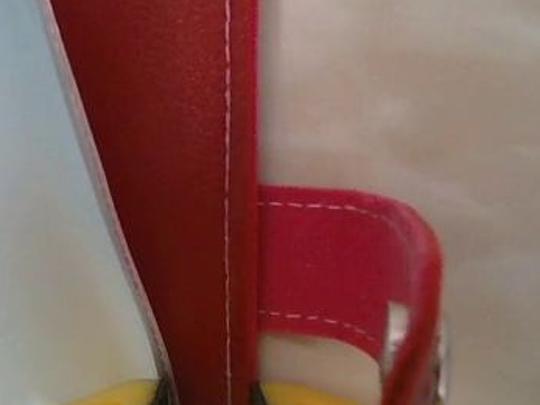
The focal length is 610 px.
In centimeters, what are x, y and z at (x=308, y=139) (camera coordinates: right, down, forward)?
(0.5, -0.9, 8.6)

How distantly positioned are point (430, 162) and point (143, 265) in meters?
0.044

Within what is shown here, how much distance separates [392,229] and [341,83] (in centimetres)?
2.1

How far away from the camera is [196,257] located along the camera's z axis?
0.090m

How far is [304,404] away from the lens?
82 mm

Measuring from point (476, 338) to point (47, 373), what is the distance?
0.215 ft

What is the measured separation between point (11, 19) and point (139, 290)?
4.4 cm

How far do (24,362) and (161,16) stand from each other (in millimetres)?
59

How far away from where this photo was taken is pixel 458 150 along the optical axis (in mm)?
84

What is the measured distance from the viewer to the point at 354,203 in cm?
8.6

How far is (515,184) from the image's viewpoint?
8.3 centimetres

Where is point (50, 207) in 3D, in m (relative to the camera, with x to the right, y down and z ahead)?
(-0.034, 0.001, 0.091)

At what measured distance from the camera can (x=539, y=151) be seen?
8.2 cm

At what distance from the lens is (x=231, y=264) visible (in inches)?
3.51

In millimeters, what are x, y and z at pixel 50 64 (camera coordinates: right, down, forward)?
(-32, -20, 86)

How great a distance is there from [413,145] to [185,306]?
0.131 feet

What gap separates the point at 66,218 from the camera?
0.091 m

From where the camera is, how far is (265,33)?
85 millimetres
